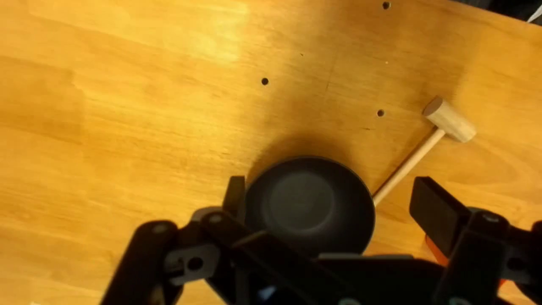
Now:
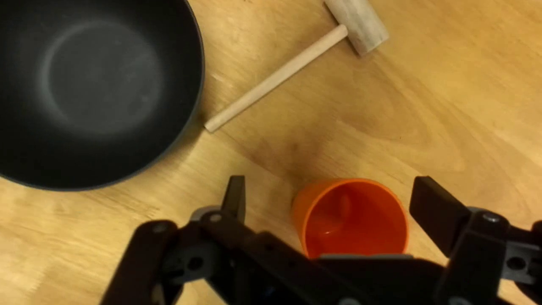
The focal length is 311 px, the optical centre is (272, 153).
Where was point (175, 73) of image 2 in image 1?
[341, 190]
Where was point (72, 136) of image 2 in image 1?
[293, 237]
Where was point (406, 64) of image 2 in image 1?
[489, 131]
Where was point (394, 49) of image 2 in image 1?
[479, 124]
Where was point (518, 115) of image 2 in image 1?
out of view
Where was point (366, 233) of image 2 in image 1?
hidden
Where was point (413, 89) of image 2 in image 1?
[497, 145]
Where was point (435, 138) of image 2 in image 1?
[520, 172]
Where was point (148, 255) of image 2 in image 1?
on the gripper
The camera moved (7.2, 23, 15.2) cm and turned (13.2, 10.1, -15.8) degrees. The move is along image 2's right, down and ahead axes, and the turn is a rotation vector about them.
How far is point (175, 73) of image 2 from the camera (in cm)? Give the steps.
Same point in image 1: (341, 190)
Lens distortion: small
Corrected for the turn = (341, 190) rotated by (-13.2, -10.1, 15.8) degrees = (265, 275)
Parallax in y = 275 - 73 = 202 px
Pixels from centre = 275 - 153 = 122 px
Depth = (focal length * move down - pixels from centre * move ahead) / parallax = (311 * 23 - 122 * 15.2) / 202 = (7153 - 1854.4) / 202 = 5298.6 / 202 = 26.2 cm
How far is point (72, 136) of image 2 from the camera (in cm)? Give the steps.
Same point in image 1: (293, 237)
Lens distortion: small
Corrected for the turn = (293, 237) rotated by (-13.2, -10.1, 15.8) degrees = (201, 316)
Parallax in y = 316 - 136 = 180 px
Pixels from centre = 316 - 153 = 163 px
Depth = (focal length * move down - pixels from centre * move ahead) / parallax = (311 * 23 - 163 * 15.2) / 180 = (7153 - 2477.6) / 180 = 4675.4 / 180 = 26.0 cm
